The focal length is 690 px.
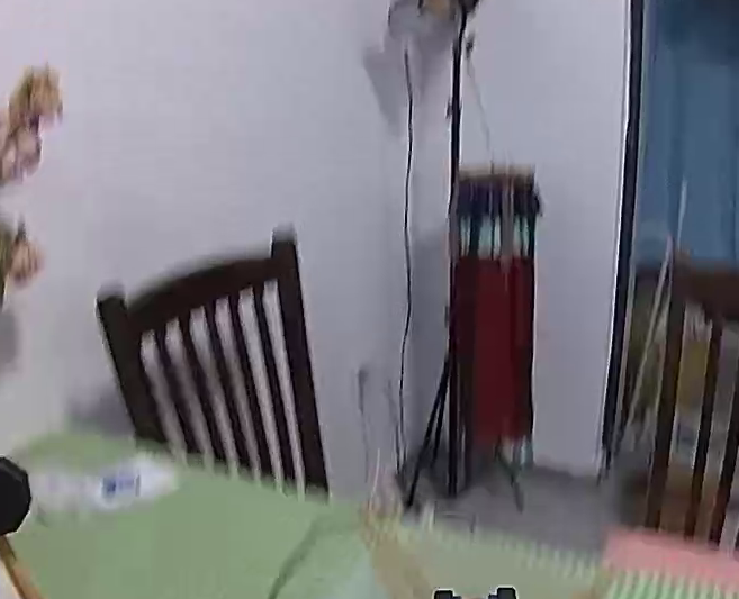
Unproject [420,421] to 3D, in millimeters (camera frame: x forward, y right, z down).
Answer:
(2081, 153, 372)

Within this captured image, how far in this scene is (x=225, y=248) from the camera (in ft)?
4.436

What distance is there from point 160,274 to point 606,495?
4.997ft

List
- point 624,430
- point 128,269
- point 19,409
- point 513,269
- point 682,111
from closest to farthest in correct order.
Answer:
point 19,409 → point 128,269 → point 513,269 → point 624,430 → point 682,111

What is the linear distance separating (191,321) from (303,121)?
25.66 inches

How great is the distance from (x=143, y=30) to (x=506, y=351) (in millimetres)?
1192

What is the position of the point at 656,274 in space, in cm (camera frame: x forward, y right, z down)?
(262.3, 113.9, -12.7)

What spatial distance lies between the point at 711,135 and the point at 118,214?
2536 millimetres

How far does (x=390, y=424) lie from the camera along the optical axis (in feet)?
6.509

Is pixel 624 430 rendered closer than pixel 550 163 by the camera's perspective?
No

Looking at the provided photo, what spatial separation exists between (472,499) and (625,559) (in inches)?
41.76

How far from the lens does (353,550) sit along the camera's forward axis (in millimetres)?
695

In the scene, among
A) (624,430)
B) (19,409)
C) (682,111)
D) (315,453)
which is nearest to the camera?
(19,409)

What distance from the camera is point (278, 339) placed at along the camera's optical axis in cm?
125.4

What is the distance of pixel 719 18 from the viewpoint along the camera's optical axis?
99.46 inches

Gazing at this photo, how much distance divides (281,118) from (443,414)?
1.010 m

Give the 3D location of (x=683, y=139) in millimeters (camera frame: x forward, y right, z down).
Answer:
(2778, 1336, -751)

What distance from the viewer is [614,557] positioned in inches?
39.68

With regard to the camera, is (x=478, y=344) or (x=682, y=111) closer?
(x=478, y=344)

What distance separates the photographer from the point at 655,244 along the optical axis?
274.0 cm

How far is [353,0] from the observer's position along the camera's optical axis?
1.620m

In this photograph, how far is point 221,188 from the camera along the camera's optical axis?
1327 mm
